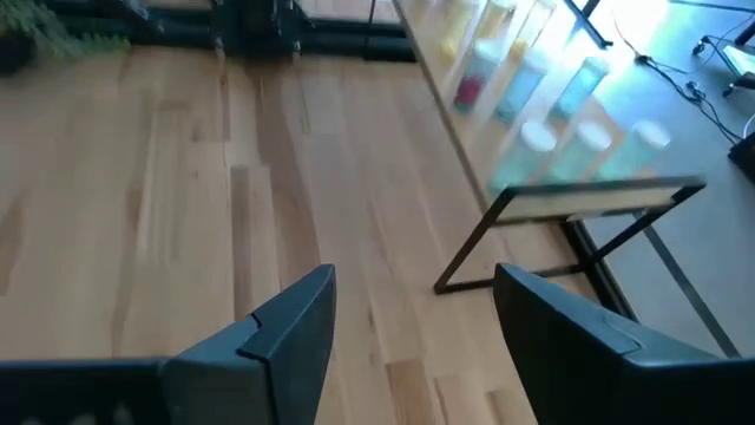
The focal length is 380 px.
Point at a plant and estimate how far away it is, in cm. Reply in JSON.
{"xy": [51, 43], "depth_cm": 44.8}
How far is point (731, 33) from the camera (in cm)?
311.0
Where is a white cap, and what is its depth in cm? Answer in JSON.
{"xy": [538, 137], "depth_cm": 28.4}
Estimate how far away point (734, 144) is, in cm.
233.3
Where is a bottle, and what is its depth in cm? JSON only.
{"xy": [649, 139], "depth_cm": 29.4}
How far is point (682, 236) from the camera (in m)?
1.806
